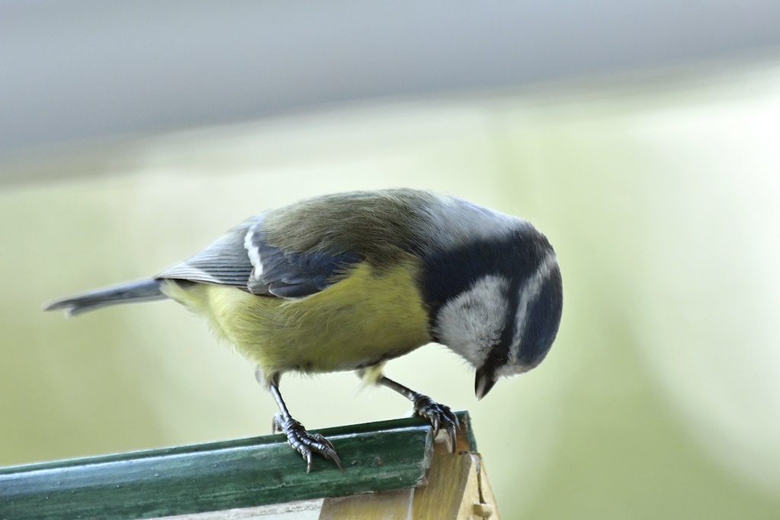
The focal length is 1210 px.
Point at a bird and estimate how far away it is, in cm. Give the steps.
Pixel: (368, 293)
Endpoints: (44, 309), (559, 289)
Apparent size = √((559 - 44)² + (309 - 289)²) = 515 px
Physical size ≈ 10.4 cm
Distance from the camera = focal length × physical size / apparent size = 1210 × 10.4 / 515 = 24.4 cm
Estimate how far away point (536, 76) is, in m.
0.24
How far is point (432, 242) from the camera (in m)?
0.24
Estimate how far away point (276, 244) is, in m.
0.27
